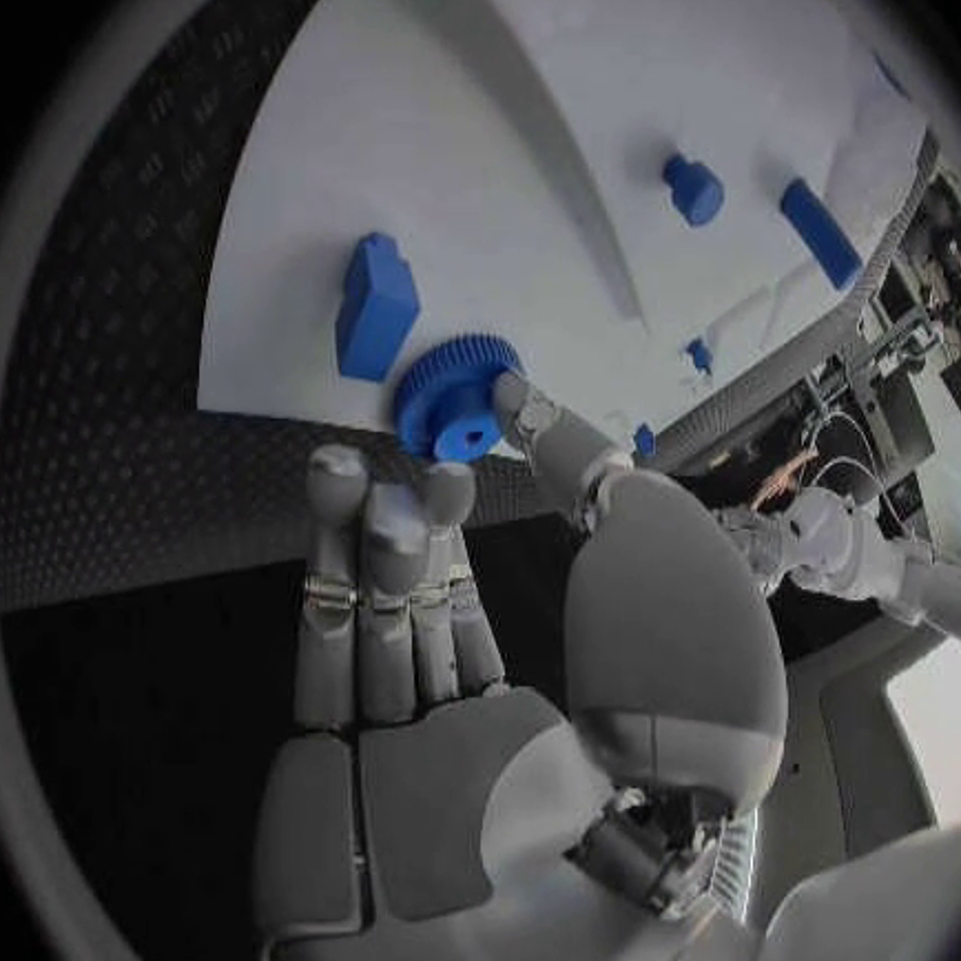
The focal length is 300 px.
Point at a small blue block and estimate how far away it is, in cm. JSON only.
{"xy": [379, 308], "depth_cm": 5.2}
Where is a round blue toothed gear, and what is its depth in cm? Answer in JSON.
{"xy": [441, 408], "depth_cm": 11.0}
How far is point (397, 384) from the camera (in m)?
0.109
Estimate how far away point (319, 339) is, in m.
0.075
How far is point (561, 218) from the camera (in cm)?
7.4
